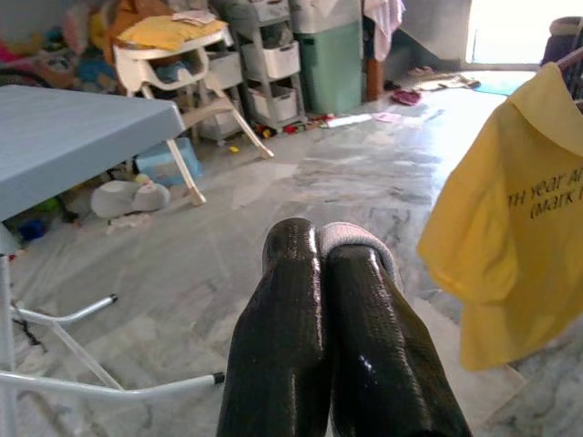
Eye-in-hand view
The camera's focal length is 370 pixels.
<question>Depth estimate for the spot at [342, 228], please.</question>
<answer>around 9.6 centimetres</answer>
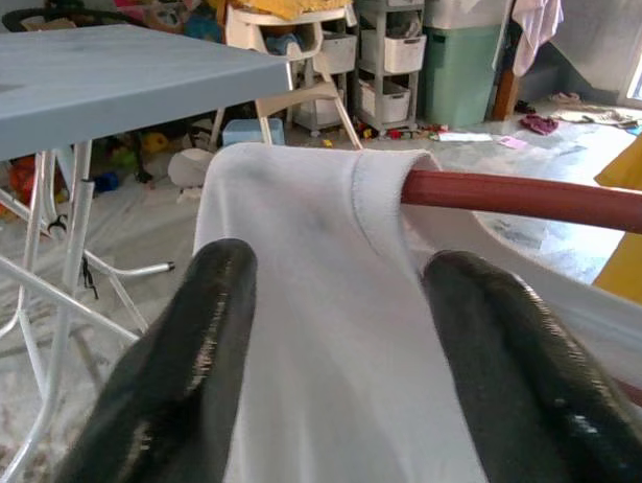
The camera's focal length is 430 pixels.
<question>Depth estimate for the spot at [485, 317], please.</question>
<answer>around 7.4 centimetres</answer>
